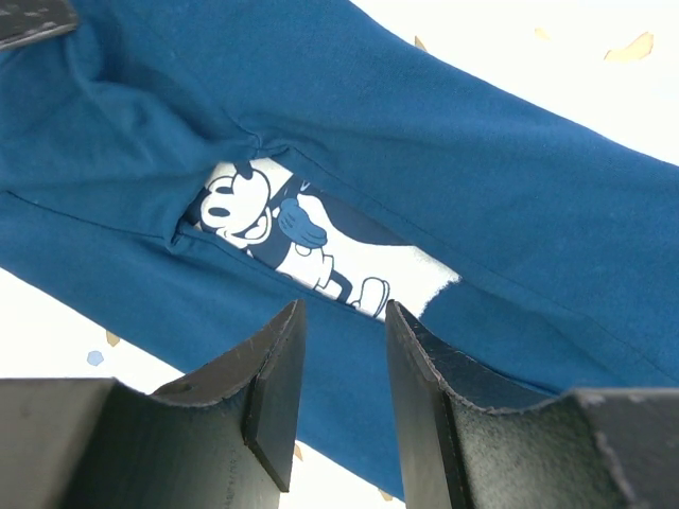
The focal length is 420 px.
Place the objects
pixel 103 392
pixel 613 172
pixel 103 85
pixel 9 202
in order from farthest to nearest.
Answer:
pixel 9 202 > pixel 103 85 > pixel 613 172 > pixel 103 392

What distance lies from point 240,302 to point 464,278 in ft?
0.407

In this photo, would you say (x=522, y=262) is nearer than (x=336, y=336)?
Yes

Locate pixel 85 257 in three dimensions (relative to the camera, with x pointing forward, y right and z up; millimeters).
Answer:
(257, -163, 3)

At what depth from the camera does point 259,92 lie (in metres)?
0.205

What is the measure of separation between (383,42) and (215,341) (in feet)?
0.612

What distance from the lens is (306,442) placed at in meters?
0.254

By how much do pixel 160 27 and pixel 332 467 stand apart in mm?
266

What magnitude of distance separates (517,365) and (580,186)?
0.305 feet

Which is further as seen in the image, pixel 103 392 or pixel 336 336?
pixel 336 336

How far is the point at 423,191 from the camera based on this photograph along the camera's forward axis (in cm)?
19.8

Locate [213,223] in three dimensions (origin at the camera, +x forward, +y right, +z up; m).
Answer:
(0.235, -0.076, 0.021)

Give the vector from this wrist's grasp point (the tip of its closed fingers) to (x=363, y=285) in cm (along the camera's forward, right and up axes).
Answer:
(7.6, 1.0, 0.5)

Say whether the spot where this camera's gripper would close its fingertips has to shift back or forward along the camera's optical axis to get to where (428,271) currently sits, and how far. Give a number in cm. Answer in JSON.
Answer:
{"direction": "forward", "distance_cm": 6.5}

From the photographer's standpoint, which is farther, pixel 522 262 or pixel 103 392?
pixel 522 262

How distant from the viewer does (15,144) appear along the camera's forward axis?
0.766 ft

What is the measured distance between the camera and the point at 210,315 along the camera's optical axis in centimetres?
24.5

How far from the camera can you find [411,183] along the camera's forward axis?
0.650 ft

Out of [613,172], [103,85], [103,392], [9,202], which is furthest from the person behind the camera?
[9,202]

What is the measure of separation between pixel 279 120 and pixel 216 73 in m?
0.040

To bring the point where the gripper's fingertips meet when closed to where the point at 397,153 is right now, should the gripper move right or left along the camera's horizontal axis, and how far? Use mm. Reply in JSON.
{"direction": "right", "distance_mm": 24}

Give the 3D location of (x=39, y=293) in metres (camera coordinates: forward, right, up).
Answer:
(0.281, -0.210, -0.022)

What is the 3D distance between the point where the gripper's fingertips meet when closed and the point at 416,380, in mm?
69

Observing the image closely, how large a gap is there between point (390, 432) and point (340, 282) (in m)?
0.091

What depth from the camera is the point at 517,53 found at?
0.606 feet

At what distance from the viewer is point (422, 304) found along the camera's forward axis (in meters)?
0.220

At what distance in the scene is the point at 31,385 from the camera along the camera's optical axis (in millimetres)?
34
